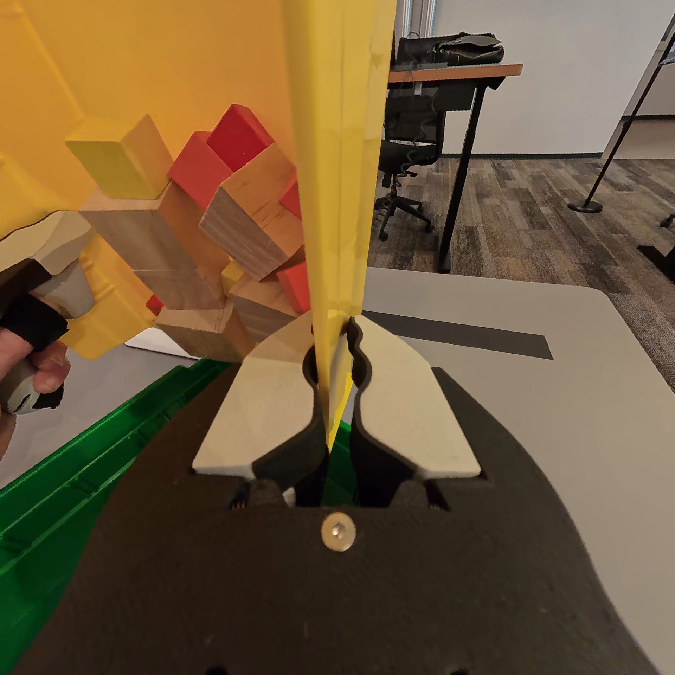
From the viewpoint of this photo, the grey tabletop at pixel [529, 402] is 33.2 cm away.
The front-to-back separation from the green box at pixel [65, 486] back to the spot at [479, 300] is 26.2 cm.
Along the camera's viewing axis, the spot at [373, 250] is 205.9 cm out.
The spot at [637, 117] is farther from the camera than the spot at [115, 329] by 456.6 cm.
